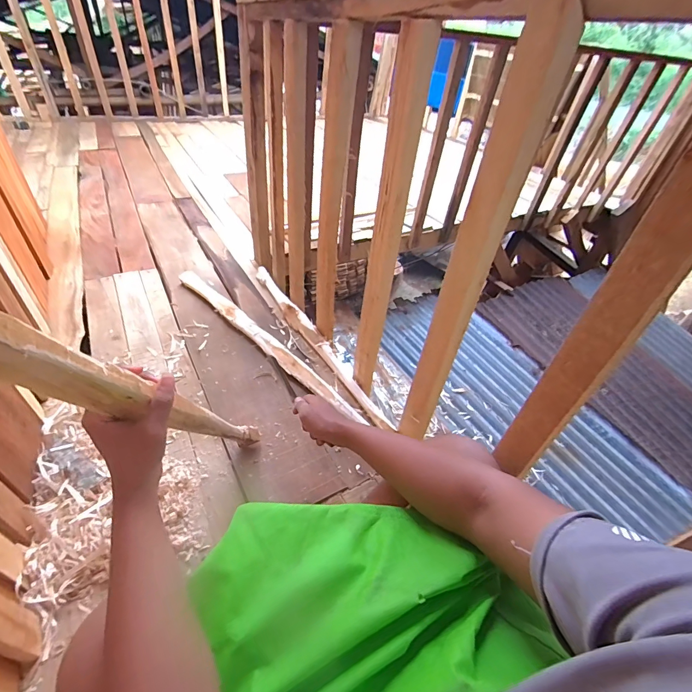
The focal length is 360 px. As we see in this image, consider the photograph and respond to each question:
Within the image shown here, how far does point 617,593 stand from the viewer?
0.252m

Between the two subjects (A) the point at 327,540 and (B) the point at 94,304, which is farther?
(B) the point at 94,304

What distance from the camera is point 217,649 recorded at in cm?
35.2

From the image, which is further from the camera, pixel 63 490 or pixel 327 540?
pixel 63 490

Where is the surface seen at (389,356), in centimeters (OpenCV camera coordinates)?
(19.1, 4.8, 169.4)

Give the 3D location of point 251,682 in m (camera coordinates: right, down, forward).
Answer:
(-0.094, 0.330, 0.348)

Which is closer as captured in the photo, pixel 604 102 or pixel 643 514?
pixel 643 514

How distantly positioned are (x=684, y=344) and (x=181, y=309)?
257.0 centimetres

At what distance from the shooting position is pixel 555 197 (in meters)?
2.155

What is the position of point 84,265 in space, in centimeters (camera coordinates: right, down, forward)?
(-96.3, -29.3, 128.1)

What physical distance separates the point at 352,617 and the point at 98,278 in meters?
1.338

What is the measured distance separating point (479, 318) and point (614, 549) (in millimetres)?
1814

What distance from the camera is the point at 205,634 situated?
0.352 m

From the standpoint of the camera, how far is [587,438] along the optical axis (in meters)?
1.667

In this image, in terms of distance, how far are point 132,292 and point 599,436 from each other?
2000 millimetres

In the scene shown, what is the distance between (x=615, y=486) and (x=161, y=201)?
2389 mm

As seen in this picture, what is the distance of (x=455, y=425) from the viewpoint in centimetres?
153.3

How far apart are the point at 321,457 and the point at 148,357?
567 millimetres

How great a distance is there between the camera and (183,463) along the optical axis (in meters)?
0.750

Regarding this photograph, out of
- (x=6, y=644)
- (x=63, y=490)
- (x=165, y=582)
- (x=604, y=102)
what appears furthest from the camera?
(x=604, y=102)

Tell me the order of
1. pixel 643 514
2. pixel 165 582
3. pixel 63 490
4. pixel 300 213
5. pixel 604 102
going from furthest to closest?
pixel 604 102 → pixel 643 514 → pixel 300 213 → pixel 63 490 → pixel 165 582

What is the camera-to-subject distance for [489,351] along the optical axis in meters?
1.891

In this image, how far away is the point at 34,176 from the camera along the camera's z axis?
187.2 centimetres
